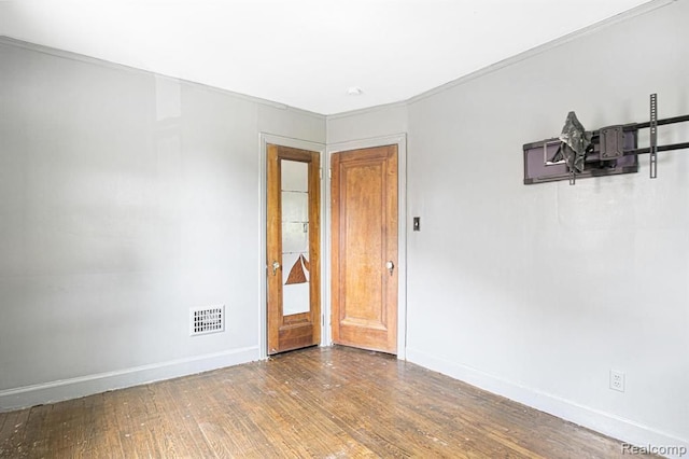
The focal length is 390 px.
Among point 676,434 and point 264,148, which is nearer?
point 676,434

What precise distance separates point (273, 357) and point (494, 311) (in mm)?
2179

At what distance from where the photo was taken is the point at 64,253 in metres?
2.92

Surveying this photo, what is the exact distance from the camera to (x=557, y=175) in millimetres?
2699

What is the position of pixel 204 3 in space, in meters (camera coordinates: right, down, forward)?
(-0.82, -1.31, 2.29)

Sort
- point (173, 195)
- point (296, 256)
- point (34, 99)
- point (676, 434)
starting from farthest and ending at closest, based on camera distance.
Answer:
point (296, 256) > point (173, 195) > point (34, 99) > point (676, 434)

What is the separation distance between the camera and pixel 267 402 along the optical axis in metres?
2.95

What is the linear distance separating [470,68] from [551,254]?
5.26 feet

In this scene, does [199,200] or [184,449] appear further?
[199,200]

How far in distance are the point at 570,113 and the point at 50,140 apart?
360 centimetres

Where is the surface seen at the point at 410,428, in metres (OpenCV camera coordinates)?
(0.43, 1.29, 2.56)

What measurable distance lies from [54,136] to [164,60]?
0.98m

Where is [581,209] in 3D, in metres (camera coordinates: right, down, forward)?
(1.57, -0.13, 2.60)

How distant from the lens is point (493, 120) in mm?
3148

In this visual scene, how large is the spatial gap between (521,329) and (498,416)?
64 centimetres

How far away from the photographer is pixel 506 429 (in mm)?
2531

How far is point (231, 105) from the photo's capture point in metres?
3.76

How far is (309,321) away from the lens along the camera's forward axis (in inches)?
169

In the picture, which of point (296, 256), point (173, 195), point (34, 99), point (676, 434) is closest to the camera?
point (676, 434)

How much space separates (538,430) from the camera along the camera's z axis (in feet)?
8.25

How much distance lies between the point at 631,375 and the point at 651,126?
4.78 feet

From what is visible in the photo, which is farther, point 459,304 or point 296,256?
point 296,256

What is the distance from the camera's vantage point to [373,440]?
7.93 feet
